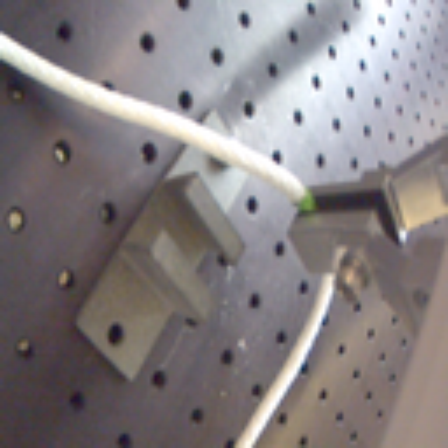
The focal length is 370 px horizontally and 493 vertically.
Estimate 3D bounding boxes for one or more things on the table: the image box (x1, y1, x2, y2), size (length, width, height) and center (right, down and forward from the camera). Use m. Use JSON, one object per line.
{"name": "gray metal bracket", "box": [77, 175, 242, 378], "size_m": [0.054, 0.030, 0.029], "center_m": [-0.024, 0.017, 0.132]}

